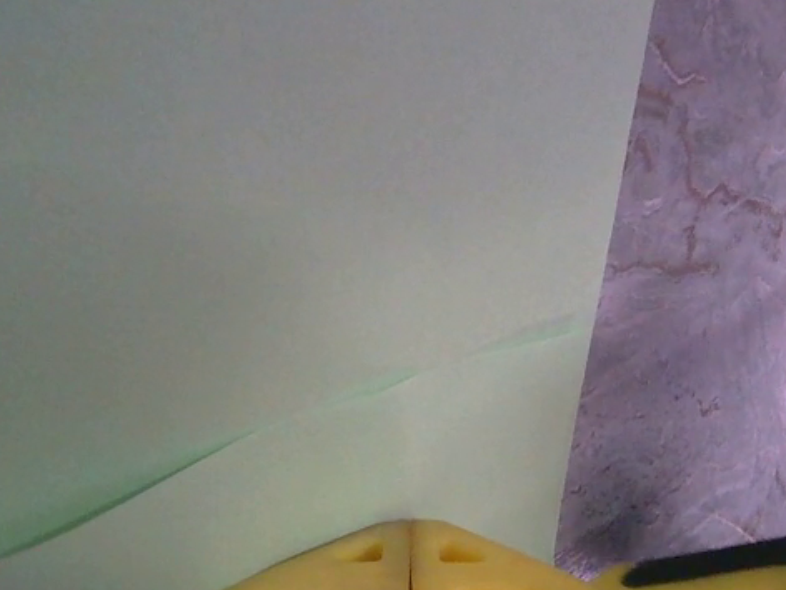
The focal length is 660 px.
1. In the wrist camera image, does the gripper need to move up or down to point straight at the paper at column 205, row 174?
Up.
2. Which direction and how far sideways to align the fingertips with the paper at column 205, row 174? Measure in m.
Left by 0.019 metres.
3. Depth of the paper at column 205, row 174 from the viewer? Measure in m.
Roughly 0.060 metres.
